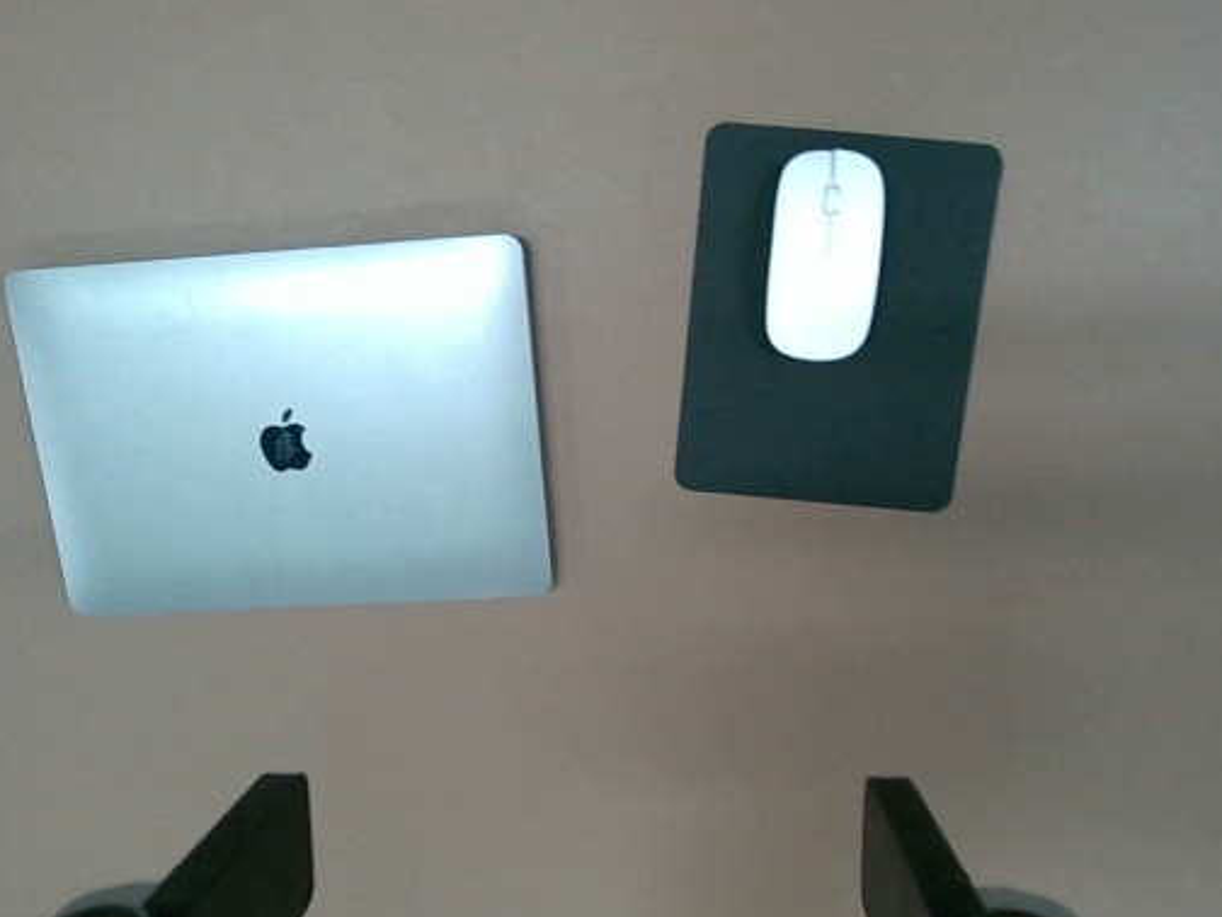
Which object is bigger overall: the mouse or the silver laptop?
silver laptop
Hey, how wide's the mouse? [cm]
6
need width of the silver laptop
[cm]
21
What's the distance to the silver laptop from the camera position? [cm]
55
